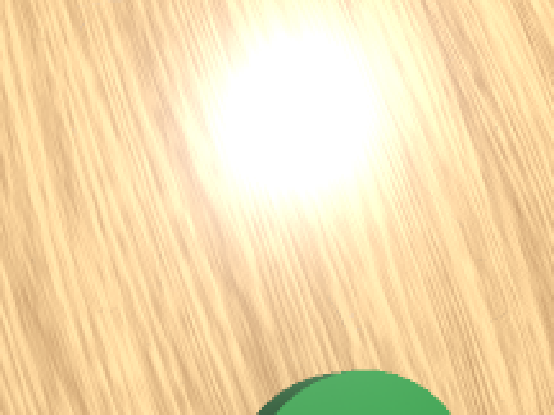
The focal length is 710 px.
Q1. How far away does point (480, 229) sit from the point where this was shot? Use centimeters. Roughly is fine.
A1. About 22 centimeters.

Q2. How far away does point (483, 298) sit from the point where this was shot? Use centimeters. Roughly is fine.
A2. About 21 centimeters.

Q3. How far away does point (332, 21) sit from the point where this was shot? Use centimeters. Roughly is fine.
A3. About 23 centimeters.

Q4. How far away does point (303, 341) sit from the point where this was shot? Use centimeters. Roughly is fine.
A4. About 20 centimeters.

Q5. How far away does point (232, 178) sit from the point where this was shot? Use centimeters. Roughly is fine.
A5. About 20 centimeters.

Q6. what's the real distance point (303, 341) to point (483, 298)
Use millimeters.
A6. About 61 millimeters.

